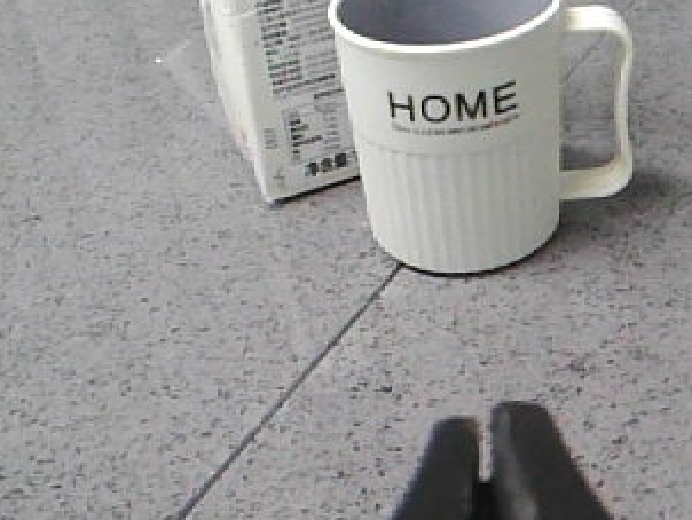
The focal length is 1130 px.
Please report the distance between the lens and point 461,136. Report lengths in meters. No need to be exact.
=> 0.38
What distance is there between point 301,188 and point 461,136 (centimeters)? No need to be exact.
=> 11
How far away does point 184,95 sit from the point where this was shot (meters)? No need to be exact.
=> 0.57
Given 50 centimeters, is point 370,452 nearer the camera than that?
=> Yep
